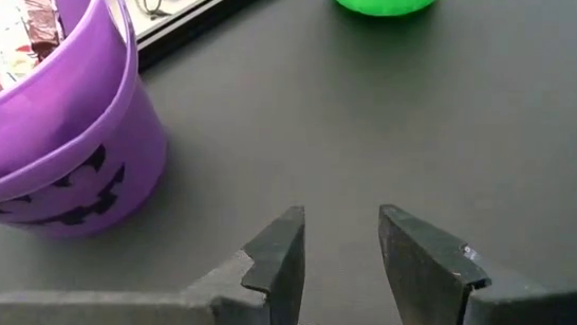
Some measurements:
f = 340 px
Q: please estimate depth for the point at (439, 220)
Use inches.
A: It's about 7.9in away.
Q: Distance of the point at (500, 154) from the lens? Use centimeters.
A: The point at (500, 154) sits about 22.0cm away.
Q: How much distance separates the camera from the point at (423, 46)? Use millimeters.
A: Depth: 283mm.
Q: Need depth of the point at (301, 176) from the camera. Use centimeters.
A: 23.0cm from the camera.
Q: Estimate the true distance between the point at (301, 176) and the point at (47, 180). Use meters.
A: About 0.138m, straight-line.
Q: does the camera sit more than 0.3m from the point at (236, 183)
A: No
